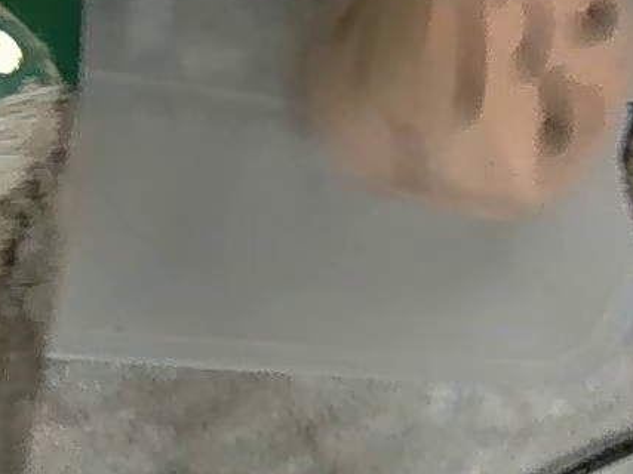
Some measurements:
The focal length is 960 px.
Prompt: How far back from the lens is the spot at pixel column 171, row 433? (in cm) Just the number.
Response: 30.1

Prompt: How far back from the lens is the spot at pixel column 454, row 236? (in cm) Just the number.
Response: 28.0

Prompt: How far back from the lens is the spot at pixel column 393, row 408? (in cm) Just the number.
Response: 31.9

Prompt: How far back from the lens is the spot at pixel column 386, row 399? (in cm) Just the number.
Response: 31.5

Prompt: How far back from the lens is the spot at pixel column 111, row 119? (in cm) Just the number.
Response: 23.0

Prompt: How far back from the lens is the spot at pixel column 372, row 249? (in cm) Just the number.
Response: 27.6

Prompt: depth of the spot at pixel column 86, row 285
(in cm) Just the number.
Response: 25.8

